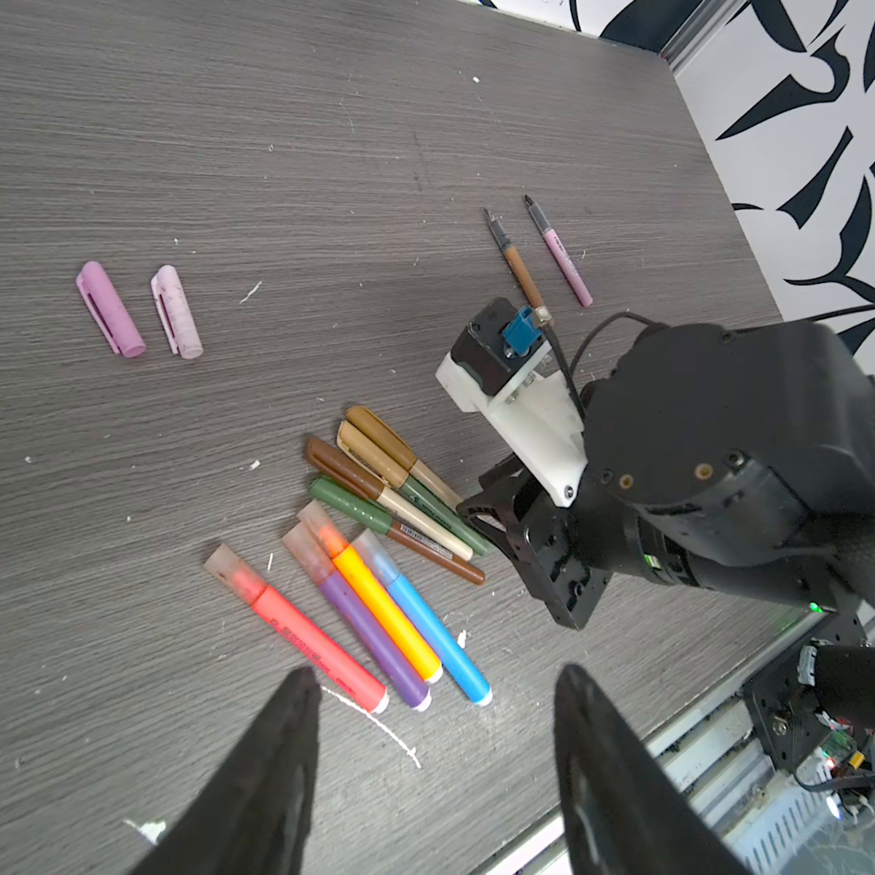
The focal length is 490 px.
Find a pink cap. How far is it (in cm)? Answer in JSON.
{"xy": [97, 289], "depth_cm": 29.5}
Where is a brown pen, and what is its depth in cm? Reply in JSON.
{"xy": [496, 226], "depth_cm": 47.0}
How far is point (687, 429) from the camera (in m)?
0.140
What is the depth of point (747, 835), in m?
0.381
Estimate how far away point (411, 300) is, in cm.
40.6
